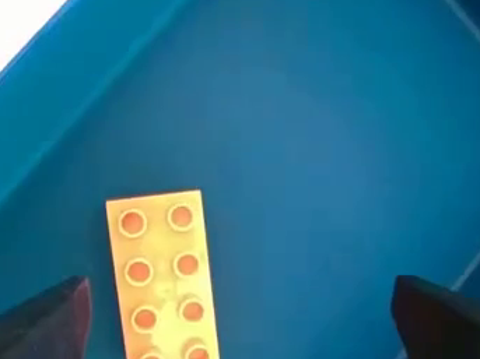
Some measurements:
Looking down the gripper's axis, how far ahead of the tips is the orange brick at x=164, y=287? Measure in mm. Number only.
35
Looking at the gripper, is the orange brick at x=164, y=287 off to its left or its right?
left
